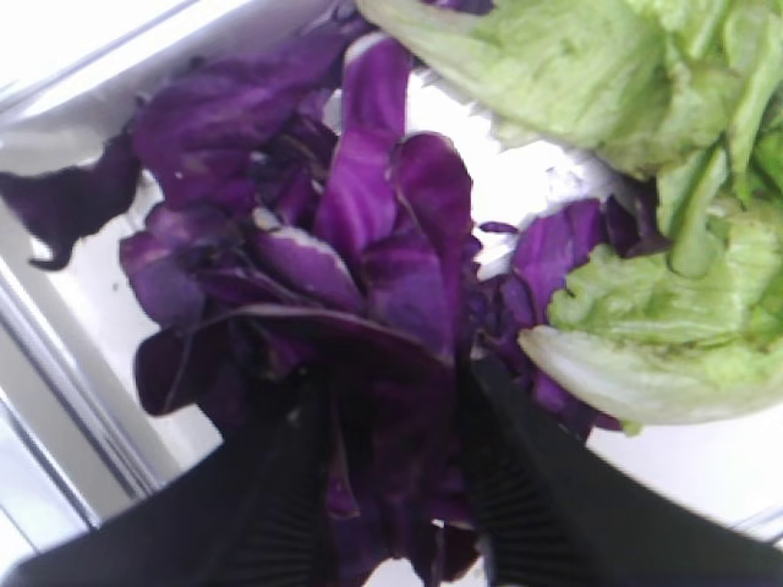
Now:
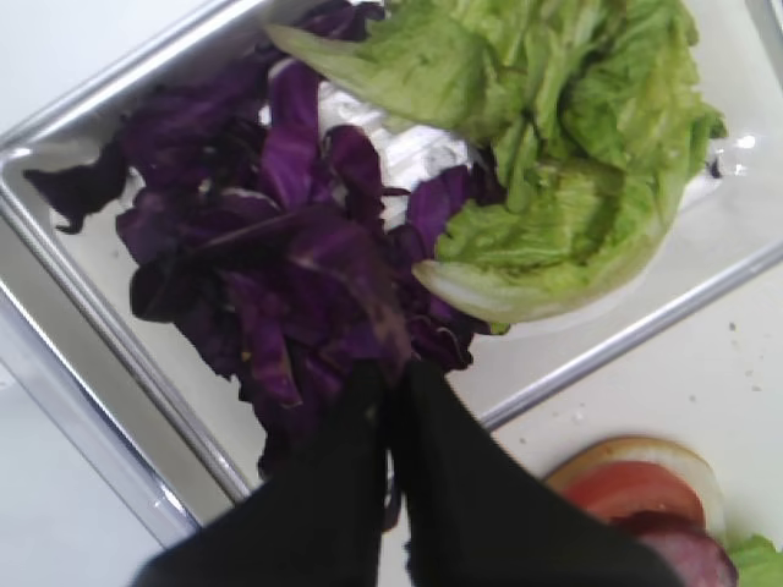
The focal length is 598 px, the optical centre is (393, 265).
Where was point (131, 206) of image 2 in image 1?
[142, 226]
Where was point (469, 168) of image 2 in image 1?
[602, 202]
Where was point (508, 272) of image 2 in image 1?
[652, 351]
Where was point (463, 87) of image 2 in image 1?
[618, 90]
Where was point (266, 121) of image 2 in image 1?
[334, 120]
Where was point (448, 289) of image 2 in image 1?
[569, 370]
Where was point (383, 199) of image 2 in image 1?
[481, 237]
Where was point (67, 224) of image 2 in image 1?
[49, 256]
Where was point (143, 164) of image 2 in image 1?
[164, 171]
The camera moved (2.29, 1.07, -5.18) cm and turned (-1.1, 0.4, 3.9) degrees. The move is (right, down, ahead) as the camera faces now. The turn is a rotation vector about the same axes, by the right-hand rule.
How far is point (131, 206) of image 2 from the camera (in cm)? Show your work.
Same point in image 1: (142, 226)
Lens distortion: small
Corrected for the turn = (142, 226) rotated by (1.1, -0.4, -3.9) degrees = (134, 232)
Shift in y = 232 − 206 = 26 px
Pixels from centre = 232 − 265 = -33 px
Depth = (focal length × move down − pixels from centre × move ahead) / shift = (598 × 1.07 − (-33) × (-5.18)) / 26 = (639.86 − 170.94) / 26 = 468.92 / 26 = 18.0 cm
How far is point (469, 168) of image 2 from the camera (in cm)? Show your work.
Same point in image 1: (602, 202)
Lens distortion: small
Corrected for the turn = (602, 202) rotated by (1.1, -0.4, -3.9) degrees = (593, 177)
Shift in x = 593 − 469 = 124 px
Pixels from centre = 593 − 393 = 200 px
Depth = (focal length × move right − pixels from centre × move ahead) / shift = (598 × 2.29 − 200 × (-5.18)) / 124 = (1369.42 − (-1036)) / 124 = 2405.42 / 124 = 19.4 cm
